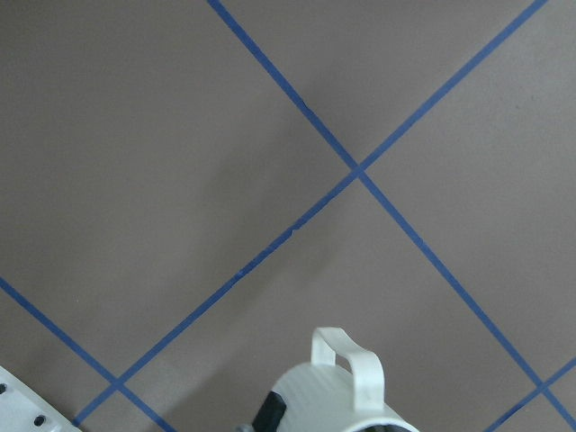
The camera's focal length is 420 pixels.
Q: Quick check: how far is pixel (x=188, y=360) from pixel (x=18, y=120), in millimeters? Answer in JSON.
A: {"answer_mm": 337}
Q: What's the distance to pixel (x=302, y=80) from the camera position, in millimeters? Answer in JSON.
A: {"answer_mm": 466}
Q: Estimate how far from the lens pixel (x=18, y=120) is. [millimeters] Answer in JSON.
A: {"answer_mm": 454}
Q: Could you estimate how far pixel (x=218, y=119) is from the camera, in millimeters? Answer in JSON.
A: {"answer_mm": 468}
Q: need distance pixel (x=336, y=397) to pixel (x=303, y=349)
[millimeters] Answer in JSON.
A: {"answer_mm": 247}
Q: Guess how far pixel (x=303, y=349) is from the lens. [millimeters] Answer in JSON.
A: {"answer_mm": 528}
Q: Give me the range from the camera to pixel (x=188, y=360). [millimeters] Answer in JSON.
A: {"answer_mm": 520}
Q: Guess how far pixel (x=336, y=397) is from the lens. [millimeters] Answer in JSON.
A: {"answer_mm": 285}
